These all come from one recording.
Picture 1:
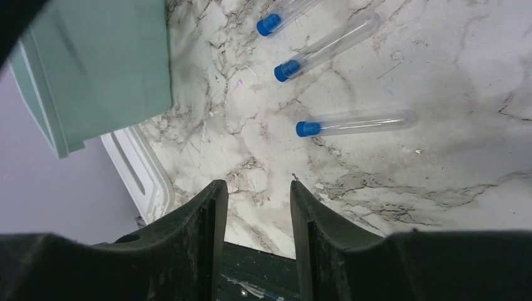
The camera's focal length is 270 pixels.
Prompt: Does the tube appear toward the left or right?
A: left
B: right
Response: B

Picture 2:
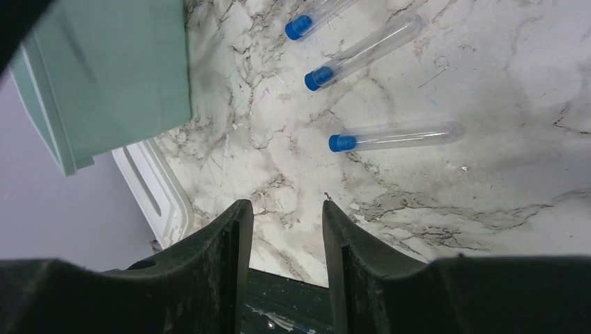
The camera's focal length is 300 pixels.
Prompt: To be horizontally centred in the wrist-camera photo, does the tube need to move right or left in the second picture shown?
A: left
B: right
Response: A

